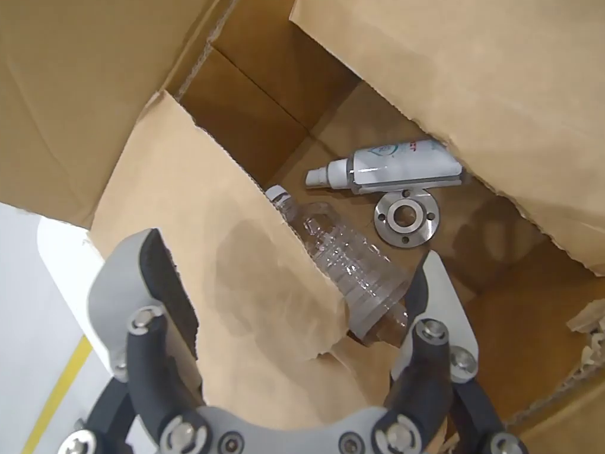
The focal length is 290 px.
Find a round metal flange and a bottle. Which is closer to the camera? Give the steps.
Round metal flange: at (406, 218), depth ≈ 26.2 cm
Bottle: at (422, 164), depth ≈ 22.4 cm
Compare the depths: 22.4 < 26.2
Closer to the camera: bottle
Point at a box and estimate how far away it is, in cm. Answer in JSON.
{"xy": [66, 131], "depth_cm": 15.1}
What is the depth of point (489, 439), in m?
0.07
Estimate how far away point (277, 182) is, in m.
0.31
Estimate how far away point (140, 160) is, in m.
0.17
